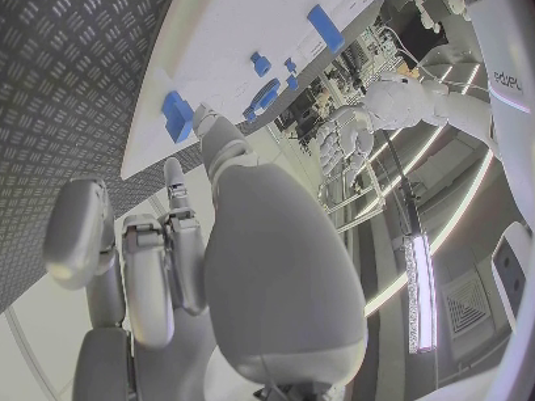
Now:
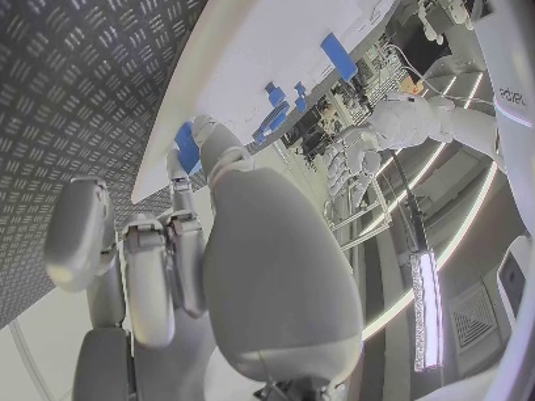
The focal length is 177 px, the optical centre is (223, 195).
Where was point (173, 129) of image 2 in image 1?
[159, 99]
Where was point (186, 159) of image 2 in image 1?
[173, 127]
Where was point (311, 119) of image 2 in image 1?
[305, 103]
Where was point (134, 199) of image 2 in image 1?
[123, 175]
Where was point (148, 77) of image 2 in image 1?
[132, 44]
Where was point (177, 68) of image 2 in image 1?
[159, 34]
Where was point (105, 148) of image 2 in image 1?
[91, 117]
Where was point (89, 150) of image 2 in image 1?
[76, 118]
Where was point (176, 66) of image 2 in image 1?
[158, 32]
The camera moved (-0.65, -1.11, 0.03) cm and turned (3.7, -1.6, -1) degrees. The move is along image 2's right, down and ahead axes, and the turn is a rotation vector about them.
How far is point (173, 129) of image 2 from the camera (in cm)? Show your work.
In image 1: (159, 99)
Lens distortion: too large to triangulate
Estimated depth ≈ 12.0 cm
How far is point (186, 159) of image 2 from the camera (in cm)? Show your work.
In image 1: (173, 127)
Lens distortion: too large to triangulate
Estimated depth ≈ 12.1 cm
